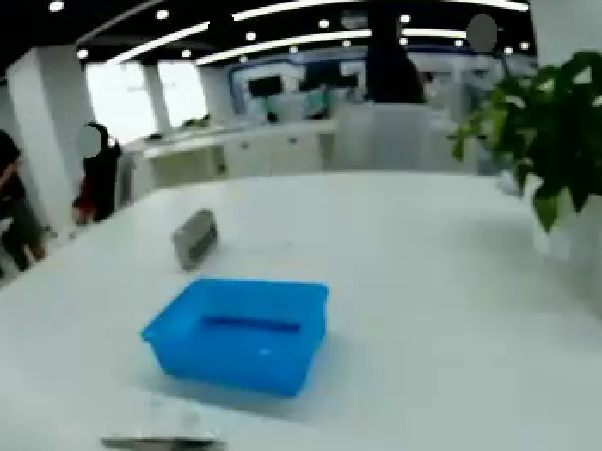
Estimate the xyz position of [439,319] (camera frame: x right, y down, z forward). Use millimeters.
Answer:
(162, 100, 390)

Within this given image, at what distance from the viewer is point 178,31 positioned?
4.309 metres

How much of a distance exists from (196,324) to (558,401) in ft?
1.341

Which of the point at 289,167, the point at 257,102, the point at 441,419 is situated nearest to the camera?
the point at 441,419

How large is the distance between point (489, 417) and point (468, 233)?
16.56 inches

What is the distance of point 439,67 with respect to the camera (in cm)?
475.3

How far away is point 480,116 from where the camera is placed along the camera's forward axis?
56.1 cm

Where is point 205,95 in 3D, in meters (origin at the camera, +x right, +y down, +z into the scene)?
(-1.452, -2.179, 5.577)

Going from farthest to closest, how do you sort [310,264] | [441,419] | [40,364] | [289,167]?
[289,167]
[310,264]
[40,364]
[441,419]

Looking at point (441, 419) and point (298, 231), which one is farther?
point (298, 231)

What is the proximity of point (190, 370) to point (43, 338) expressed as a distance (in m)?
0.269

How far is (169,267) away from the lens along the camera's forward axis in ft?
1.899

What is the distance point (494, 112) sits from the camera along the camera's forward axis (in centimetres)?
52.2

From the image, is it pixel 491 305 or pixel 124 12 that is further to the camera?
pixel 124 12

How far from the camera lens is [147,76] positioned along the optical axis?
507.2 centimetres

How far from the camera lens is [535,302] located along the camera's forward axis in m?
0.406

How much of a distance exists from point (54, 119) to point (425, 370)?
160.10 inches

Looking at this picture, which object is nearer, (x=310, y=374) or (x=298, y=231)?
(x=310, y=374)

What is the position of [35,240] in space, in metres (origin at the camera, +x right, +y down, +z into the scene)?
(-1.896, 0.002, 2.145)

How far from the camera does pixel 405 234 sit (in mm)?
625

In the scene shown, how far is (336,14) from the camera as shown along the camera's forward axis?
192.48 inches

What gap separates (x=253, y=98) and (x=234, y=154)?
281.4 centimetres

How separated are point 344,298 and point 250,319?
0.392 ft
